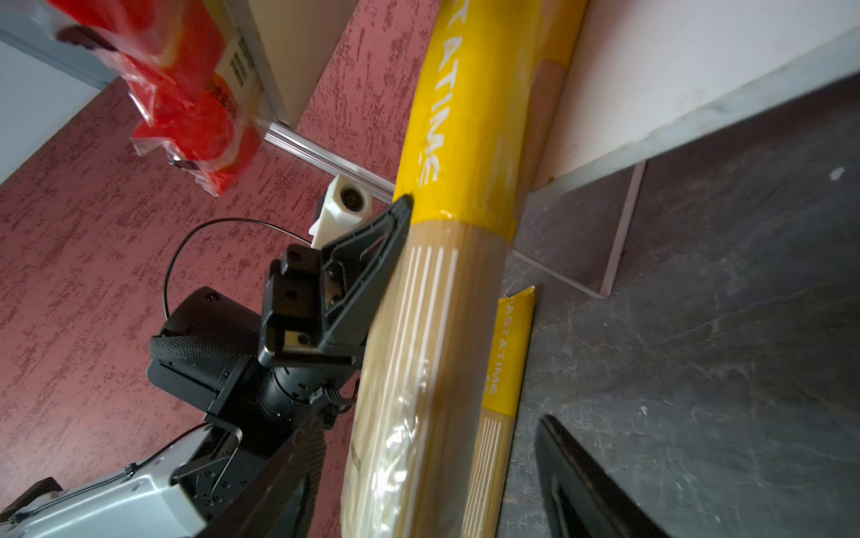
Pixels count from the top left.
Question: Determine the displacement, expressed in the gripper frame, that brings the fingertips to the red pasta package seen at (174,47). Give it in centimetres. Format: JSON Use signs: + is right and down and forward.
Answer: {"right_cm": -9, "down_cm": -10, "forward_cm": 7}

